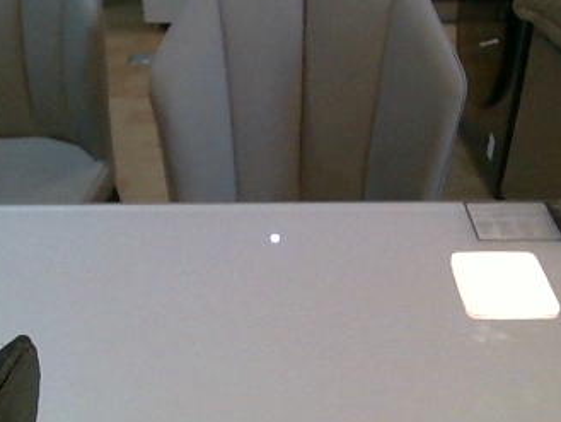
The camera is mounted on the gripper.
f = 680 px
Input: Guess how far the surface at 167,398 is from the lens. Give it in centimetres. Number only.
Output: 53.9
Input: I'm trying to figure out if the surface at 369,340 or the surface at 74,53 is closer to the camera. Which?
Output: surface at 369,340
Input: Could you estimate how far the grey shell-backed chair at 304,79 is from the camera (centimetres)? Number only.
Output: 108.9
